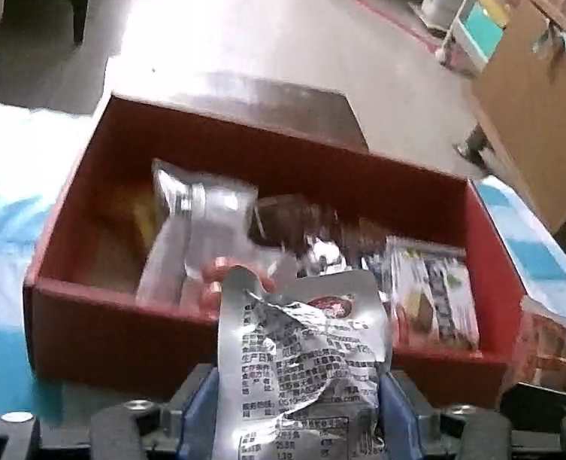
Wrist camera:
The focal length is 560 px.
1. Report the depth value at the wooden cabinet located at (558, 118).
About 79.2 cm
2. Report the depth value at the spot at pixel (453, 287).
About 34.5 cm
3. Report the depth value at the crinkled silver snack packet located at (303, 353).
About 14.8 cm
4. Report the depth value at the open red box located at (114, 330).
About 23.7 cm
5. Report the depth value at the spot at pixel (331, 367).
About 14.6 cm
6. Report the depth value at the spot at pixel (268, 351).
About 15.0 cm
